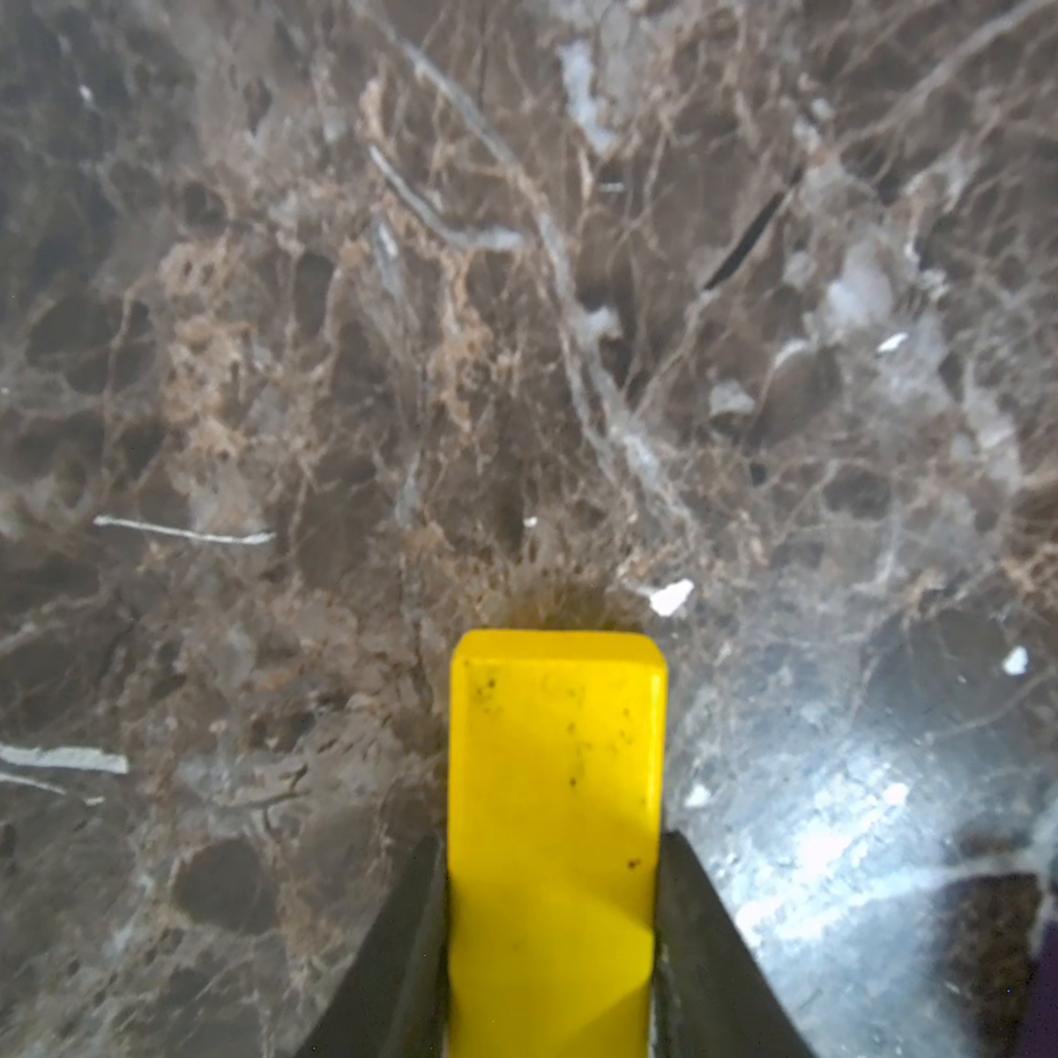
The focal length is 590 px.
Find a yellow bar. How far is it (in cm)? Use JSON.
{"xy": [560, 699], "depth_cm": 8.0}
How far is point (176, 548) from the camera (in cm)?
9.4
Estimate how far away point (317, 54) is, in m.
0.088
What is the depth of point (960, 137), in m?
0.089
